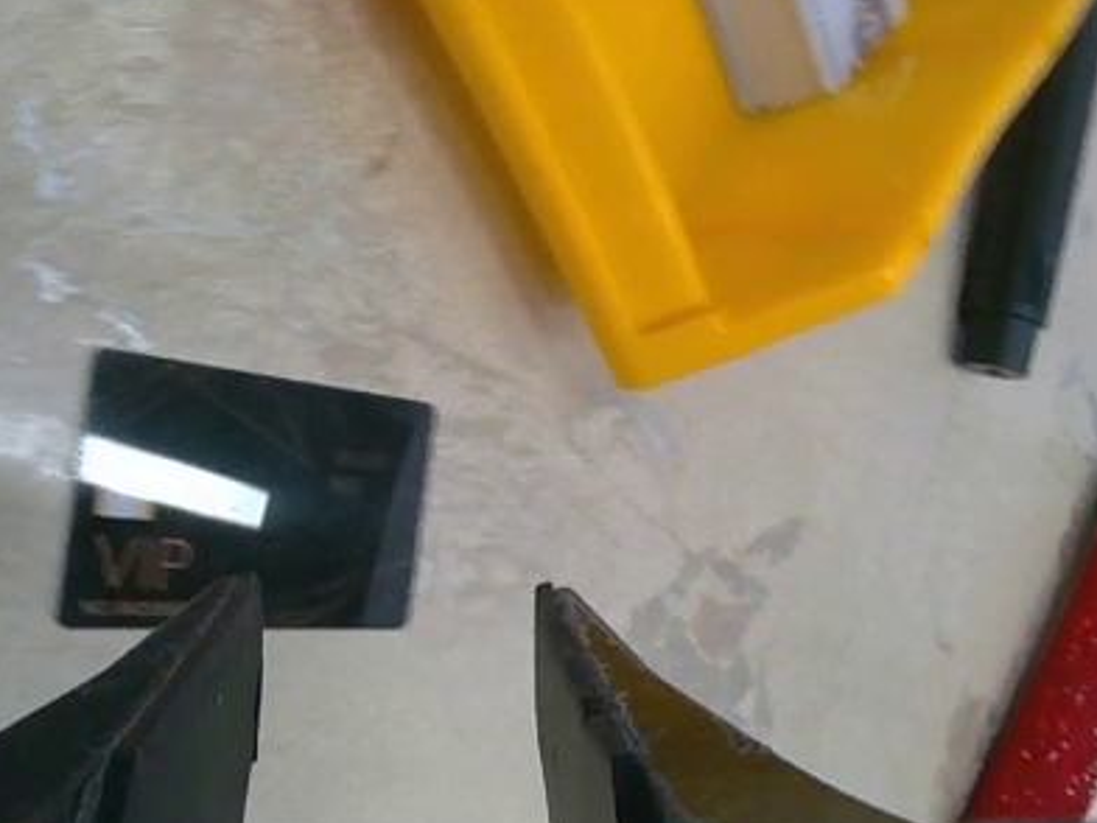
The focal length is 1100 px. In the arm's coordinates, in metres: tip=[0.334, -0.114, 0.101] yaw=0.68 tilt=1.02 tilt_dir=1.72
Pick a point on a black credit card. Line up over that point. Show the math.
Black credit card: at (216, 471)
Going straight down, the gripper lands at: (133, 542)
Error right in the picture ≈ 0.018 m
Error up in the picture ≈ 0.013 m
Picture right, in the arm's axes = (cos(yaw), sin(yaw)) = (cos(0.68), sin(0.68)) = (0.778, 0.629)
Picture up, in the arm's axes = (-sin(yaw), cos(yaw)) = (-0.629, 0.778)
Move = error right * picture right + error up * picture up = 0.018 * (0.778, 0.629) + 0.013 * (-0.629, 0.778) = (0.006, 0.021) m
New position = tip + move = (0.334, -0.114) + (0.006, 0.021) = (0.340, -0.093) m
Distance to move = sqrt(0.006^2 + 0.021^2) = 0.022 m
Lined up already (within 0.02 m)? 0.022 >= 0.02, so no
